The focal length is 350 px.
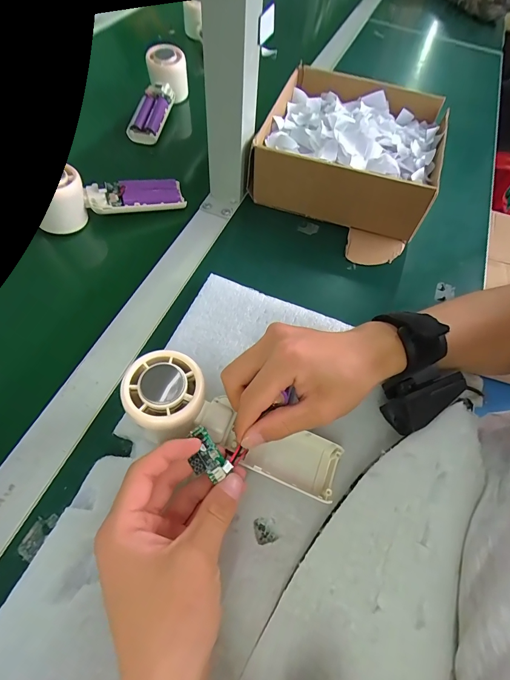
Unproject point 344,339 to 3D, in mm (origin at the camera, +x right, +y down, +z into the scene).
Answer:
(66, -1, 255)

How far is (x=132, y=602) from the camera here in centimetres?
16.9

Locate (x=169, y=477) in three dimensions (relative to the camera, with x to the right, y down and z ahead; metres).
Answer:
(-0.056, 0.089, 0.226)

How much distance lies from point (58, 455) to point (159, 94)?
0.495 meters

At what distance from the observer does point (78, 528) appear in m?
0.241

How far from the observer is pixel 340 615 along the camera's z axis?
8.48 inches

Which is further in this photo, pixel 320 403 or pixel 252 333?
pixel 252 333

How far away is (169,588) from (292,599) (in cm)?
9.4

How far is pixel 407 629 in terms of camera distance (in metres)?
0.213

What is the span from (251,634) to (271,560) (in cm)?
4.1

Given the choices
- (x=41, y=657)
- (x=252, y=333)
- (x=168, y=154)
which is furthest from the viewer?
(x=168, y=154)

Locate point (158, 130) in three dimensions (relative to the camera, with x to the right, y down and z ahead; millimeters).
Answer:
(-132, -288, 478)

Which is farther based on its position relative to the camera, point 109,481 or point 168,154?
point 168,154

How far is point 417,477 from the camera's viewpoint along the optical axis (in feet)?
0.818

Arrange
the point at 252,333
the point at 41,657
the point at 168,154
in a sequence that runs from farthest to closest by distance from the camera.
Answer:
the point at 168,154 > the point at 252,333 > the point at 41,657

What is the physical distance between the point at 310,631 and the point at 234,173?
0.419 meters

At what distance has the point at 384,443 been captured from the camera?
0.285 metres

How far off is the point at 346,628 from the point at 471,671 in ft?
0.232

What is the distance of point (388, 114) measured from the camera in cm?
45.6

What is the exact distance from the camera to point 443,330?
248 mm

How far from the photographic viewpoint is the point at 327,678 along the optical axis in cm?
20.6

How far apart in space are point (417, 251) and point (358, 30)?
2.500 feet
